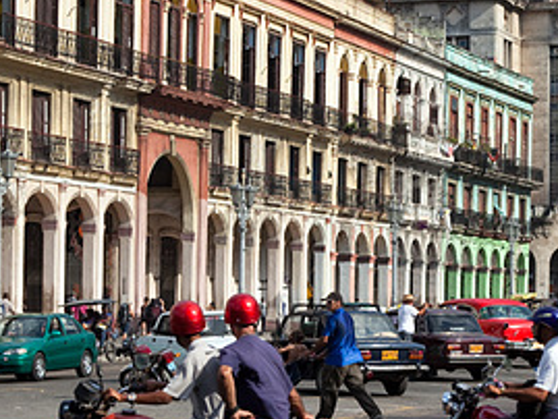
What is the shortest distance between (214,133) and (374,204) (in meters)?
14.7

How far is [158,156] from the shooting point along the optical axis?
2287 inches

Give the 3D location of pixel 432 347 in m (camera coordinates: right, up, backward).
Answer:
(3.22, -2.90, -34.92)

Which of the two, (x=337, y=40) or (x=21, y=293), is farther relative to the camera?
(x=337, y=40)

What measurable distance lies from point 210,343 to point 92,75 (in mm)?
43713

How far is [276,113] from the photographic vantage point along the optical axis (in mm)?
66386

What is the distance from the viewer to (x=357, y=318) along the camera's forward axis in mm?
30839

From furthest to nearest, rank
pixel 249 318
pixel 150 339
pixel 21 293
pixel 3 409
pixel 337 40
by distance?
pixel 337 40 > pixel 21 293 > pixel 150 339 > pixel 3 409 > pixel 249 318

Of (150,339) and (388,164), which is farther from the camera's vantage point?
(388,164)

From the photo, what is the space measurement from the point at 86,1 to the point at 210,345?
45.3 metres

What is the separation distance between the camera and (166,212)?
5998 centimetres

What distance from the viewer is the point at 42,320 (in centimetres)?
3667

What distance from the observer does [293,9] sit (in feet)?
225

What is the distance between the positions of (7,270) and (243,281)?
14.4 metres

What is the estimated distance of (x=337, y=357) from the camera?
859 inches

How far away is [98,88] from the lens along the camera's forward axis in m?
54.6

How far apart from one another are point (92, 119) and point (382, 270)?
26.1 meters

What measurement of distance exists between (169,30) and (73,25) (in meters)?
6.54

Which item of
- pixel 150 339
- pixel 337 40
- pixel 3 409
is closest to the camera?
pixel 3 409

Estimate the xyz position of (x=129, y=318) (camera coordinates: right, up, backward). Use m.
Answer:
(-4.77, -3.49, -53.79)

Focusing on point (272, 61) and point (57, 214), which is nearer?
point (57, 214)

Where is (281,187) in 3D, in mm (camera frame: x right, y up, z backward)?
(88, 864, -66402)

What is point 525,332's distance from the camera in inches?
1632
